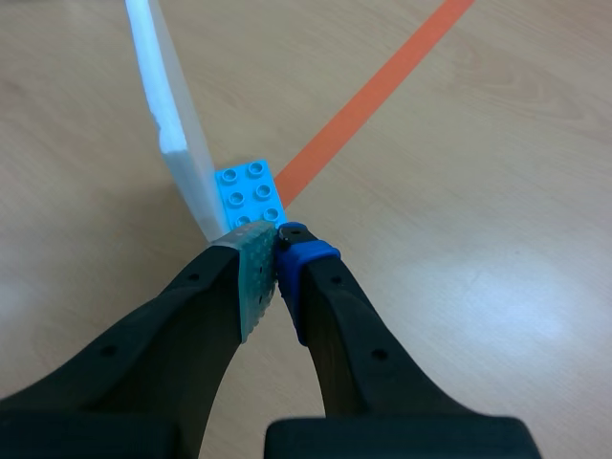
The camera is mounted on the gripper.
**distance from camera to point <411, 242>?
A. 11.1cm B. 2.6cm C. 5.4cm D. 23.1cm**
D

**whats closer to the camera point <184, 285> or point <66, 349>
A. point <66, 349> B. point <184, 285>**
B

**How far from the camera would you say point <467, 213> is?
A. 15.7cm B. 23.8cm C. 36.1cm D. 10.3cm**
B

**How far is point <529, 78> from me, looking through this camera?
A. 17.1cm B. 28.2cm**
B

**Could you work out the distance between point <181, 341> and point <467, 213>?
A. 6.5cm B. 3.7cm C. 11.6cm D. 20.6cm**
D

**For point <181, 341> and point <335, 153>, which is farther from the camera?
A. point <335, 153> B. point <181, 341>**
A

